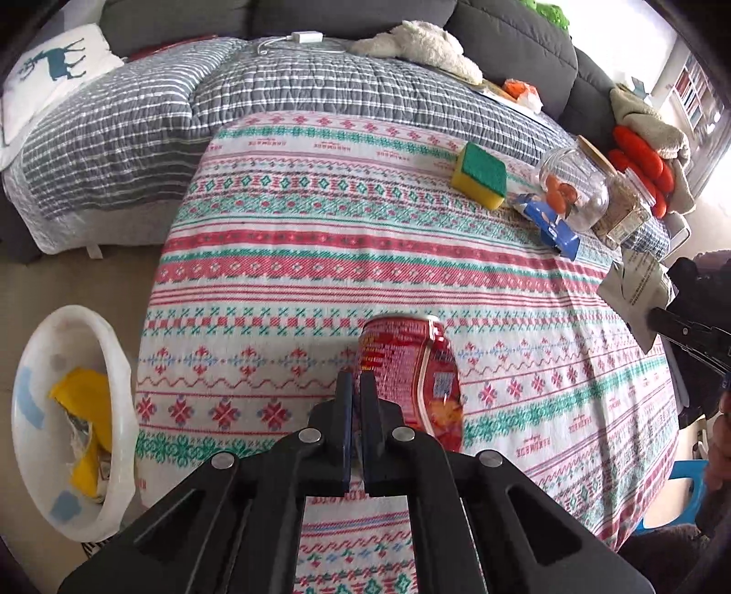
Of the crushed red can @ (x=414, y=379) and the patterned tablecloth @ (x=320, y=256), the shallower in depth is the crushed red can.
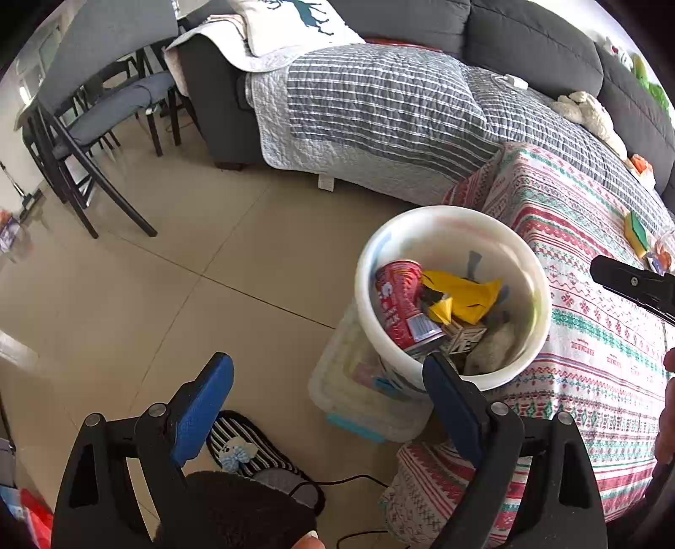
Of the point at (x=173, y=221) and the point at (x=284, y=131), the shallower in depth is the point at (x=284, y=131).
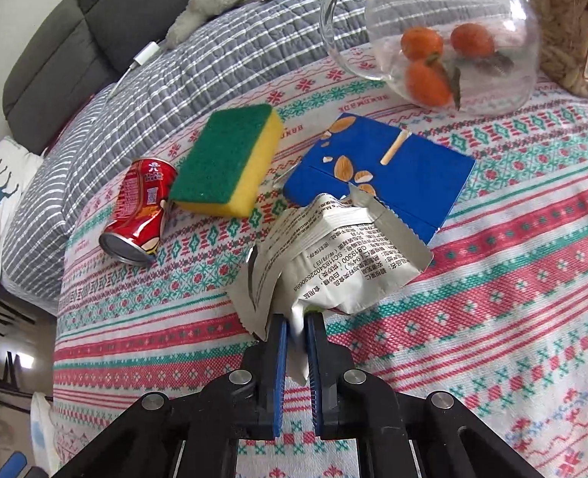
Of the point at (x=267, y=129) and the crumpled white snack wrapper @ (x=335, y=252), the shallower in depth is the crumpled white snack wrapper @ (x=335, y=252).
